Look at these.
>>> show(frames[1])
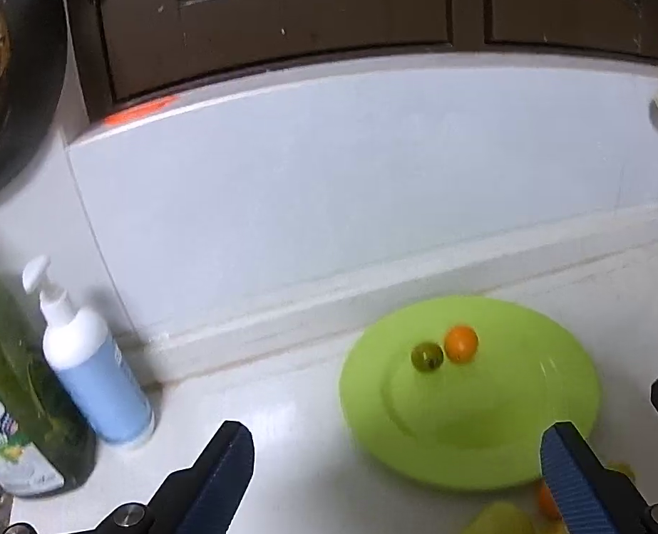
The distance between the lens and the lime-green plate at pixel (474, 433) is 31.1cm.
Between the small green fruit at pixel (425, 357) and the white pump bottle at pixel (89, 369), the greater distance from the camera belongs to the small green fruit.
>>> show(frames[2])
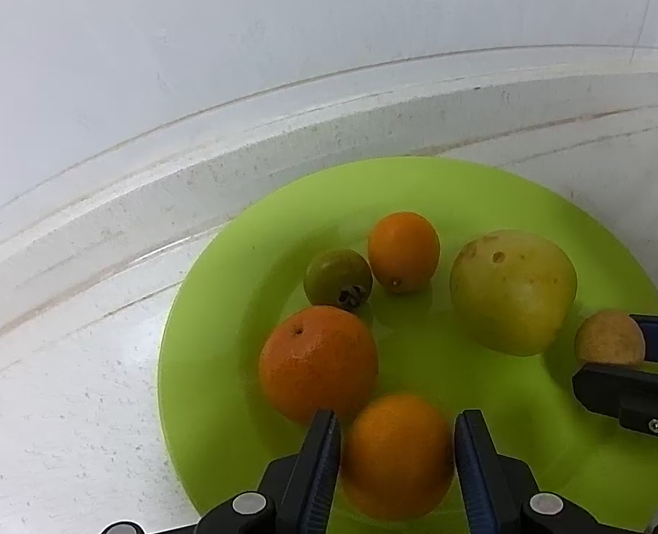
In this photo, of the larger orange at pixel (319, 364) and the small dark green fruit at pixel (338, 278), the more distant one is the small dark green fruit.
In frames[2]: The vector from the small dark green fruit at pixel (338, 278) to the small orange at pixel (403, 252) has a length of 2.9cm.
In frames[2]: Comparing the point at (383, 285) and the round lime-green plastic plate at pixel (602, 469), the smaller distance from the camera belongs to the round lime-green plastic plate at pixel (602, 469).
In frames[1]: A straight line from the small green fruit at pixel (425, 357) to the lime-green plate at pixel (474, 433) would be 8.0cm long.
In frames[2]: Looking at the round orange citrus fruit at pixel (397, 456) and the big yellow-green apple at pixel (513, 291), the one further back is the big yellow-green apple.
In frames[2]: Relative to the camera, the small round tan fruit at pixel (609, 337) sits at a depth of 12.7cm.
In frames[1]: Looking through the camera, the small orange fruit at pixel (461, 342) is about 36.9cm away.
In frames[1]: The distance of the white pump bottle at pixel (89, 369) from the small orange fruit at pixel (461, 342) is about 31.4cm.
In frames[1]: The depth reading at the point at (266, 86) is 34.0cm.
